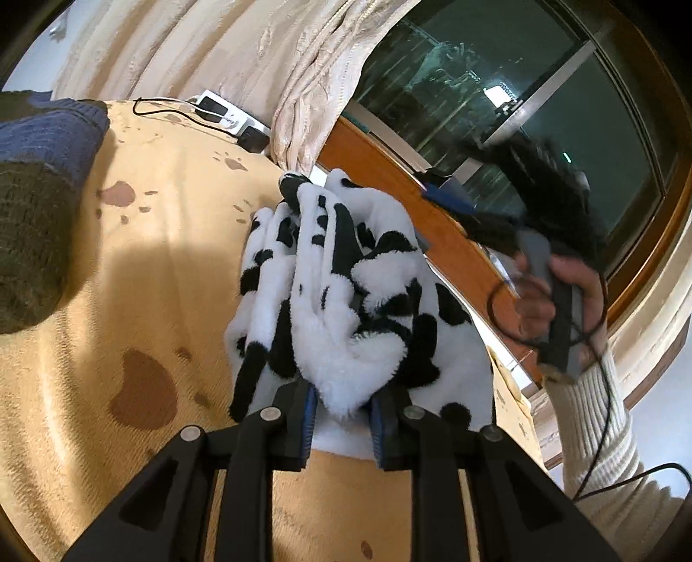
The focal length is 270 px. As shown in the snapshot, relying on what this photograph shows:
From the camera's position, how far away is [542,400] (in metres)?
0.73

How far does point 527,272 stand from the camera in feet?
0.53

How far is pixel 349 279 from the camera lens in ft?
0.39

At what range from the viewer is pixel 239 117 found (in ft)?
1.39

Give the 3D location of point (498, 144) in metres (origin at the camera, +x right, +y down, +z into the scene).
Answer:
(0.112, -0.105, 0.142)

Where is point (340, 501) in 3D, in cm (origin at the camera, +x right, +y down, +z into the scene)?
(-0.1, 13.9, 13.5)

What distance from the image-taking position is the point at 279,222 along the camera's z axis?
0.20 metres

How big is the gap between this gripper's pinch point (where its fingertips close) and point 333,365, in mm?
39

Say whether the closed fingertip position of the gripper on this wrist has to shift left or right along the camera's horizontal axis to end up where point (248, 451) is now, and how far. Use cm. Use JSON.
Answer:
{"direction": "left", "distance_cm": 2.4}

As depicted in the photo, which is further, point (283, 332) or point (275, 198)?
point (275, 198)

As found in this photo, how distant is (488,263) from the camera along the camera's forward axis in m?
0.58

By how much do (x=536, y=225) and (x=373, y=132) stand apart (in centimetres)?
52.0

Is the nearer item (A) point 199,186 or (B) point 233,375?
(B) point 233,375

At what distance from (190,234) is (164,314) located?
94mm

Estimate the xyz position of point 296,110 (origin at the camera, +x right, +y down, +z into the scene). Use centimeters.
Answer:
(-8.4, -33.5, 40.1)

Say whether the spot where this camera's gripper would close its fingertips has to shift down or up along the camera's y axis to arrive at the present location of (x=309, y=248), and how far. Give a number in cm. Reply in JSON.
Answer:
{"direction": "up", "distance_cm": 5.7}

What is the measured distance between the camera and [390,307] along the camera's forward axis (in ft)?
0.36

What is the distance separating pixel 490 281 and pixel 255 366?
2.123 feet

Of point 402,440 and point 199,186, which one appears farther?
point 199,186

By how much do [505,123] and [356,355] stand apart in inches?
28.96

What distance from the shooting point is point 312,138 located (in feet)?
1.54

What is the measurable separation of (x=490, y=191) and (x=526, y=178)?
57.3 centimetres

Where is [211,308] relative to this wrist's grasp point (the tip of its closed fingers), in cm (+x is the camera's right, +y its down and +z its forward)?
(-9.6, -2.3, 4.8)

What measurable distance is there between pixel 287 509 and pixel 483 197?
766 millimetres

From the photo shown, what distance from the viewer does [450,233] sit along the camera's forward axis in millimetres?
559

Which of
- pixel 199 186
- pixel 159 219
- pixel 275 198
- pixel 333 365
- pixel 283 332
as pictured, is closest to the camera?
pixel 333 365

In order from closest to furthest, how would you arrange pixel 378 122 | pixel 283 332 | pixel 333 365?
pixel 333 365, pixel 283 332, pixel 378 122
